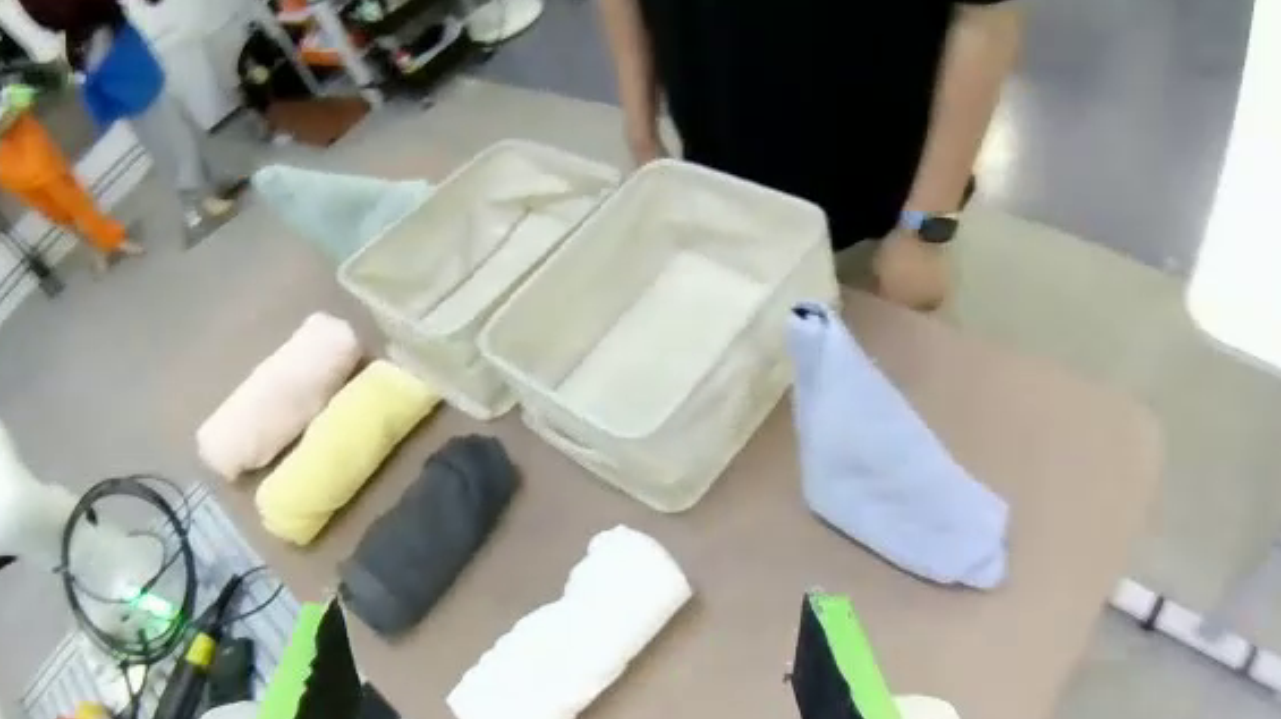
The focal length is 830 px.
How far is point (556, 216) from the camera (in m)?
1.030
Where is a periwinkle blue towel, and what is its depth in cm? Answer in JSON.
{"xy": [883, 479], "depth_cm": 59.3}
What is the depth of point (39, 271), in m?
3.358
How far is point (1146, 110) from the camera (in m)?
1.993
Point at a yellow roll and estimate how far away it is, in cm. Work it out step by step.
Pixel: (384, 402)
Edges: (269, 530), (408, 375)
Size in pixels = sqrt((408 - 269)^2 + (530 - 375)^2) = 208 px
Actual size: about 22.3 cm
Depth = focal length * actual size / size in pixels = 830 * 22.3 / 208 = 89.0 cm
